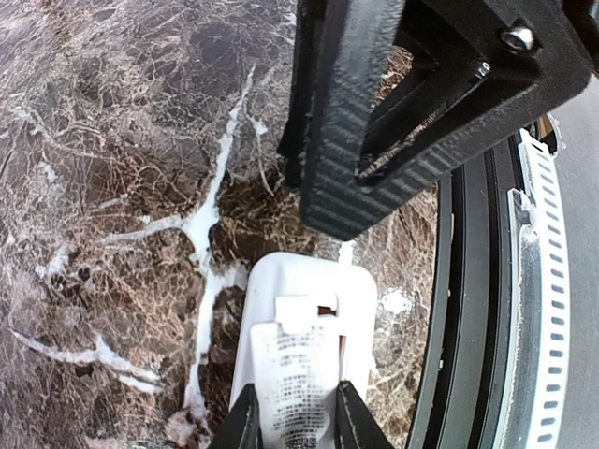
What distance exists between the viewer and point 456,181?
0.172m

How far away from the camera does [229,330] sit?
0.392ft

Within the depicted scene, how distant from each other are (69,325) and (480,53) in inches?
6.50

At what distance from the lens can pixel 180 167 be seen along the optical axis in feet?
0.454

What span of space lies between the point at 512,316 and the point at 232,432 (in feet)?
0.529

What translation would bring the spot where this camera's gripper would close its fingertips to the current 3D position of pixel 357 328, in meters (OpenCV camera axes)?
(0.021, -0.017, 0.018)

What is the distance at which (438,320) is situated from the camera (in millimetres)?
139

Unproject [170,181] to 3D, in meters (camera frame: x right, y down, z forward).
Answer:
(-0.054, -0.020, 0.135)

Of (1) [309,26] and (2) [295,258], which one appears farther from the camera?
(2) [295,258]

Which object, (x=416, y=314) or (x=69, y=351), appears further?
(x=416, y=314)

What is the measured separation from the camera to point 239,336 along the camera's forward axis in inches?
4.71

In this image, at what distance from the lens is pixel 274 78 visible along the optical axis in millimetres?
168

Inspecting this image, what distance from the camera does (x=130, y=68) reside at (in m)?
0.153

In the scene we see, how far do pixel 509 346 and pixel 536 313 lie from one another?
3.2cm

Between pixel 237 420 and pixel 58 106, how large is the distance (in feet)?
0.573

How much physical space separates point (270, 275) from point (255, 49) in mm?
141

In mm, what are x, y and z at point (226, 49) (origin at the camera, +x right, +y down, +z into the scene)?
(-39, -106, 170)

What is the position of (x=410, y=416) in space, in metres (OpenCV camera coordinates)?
(0.053, 0.086, 0.120)

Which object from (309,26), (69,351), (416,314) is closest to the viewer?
(309,26)

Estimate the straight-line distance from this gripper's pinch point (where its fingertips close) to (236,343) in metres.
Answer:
0.036

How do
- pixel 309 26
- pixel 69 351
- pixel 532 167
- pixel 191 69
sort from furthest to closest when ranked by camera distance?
pixel 532 167
pixel 191 69
pixel 69 351
pixel 309 26

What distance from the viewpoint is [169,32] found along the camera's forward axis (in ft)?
0.552

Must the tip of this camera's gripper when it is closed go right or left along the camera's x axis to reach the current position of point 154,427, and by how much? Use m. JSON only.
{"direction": "left", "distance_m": 0.055}

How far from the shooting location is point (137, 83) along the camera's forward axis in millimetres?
150

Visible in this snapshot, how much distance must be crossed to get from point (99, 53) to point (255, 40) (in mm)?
98

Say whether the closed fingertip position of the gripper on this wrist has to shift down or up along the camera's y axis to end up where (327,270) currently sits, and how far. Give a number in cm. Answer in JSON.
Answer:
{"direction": "up", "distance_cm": 3.8}

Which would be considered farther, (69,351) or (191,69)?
(191,69)
